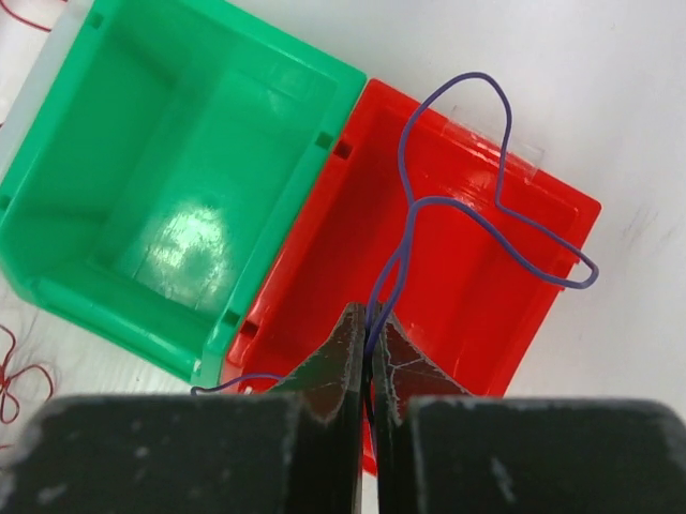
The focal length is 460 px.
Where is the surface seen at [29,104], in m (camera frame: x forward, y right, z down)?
(0.212, -0.138, -0.067)

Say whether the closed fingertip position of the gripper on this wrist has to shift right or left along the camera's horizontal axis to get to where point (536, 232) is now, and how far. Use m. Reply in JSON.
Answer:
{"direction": "right", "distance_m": 0.087}

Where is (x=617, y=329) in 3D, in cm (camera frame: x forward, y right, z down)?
(28.0, 17.4, 4.6)

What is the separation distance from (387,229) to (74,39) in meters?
0.180

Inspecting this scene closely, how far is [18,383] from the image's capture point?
0.971 ft

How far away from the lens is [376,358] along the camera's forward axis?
97mm

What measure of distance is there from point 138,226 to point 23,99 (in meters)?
0.092

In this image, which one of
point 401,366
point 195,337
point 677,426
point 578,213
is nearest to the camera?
point 677,426

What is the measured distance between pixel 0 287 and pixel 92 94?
152mm

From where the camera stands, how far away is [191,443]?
0.108 feet

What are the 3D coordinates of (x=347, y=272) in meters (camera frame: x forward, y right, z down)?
(0.283, 0.004, 0.009)

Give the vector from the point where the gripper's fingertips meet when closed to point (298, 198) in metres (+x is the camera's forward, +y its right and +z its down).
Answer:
(0.059, -0.028, -0.043)

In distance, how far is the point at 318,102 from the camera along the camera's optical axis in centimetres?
23.2

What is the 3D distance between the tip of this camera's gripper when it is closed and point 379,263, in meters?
0.134

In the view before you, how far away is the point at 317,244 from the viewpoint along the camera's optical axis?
28.3 centimetres

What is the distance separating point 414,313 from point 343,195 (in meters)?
0.084

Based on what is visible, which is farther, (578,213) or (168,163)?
(168,163)

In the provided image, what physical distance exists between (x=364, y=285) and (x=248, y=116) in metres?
0.124

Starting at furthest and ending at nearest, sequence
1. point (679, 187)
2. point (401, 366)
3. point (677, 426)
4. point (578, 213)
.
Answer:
point (679, 187), point (578, 213), point (401, 366), point (677, 426)

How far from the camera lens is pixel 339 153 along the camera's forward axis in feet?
0.689

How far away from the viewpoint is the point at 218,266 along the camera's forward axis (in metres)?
0.286

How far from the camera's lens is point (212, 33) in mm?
226

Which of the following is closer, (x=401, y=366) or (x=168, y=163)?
(x=401, y=366)

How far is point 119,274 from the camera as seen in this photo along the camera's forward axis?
0.284 meters

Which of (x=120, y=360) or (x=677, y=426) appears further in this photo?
(x=120, y=360)

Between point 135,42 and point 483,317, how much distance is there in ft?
0.726

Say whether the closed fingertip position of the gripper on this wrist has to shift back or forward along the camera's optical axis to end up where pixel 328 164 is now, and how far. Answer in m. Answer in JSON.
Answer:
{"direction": "forward", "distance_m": 0.057}
